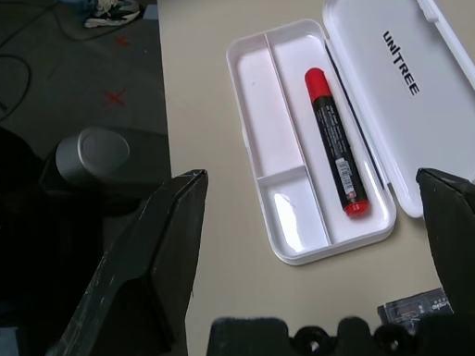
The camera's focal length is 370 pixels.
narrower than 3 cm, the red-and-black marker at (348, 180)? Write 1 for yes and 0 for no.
1

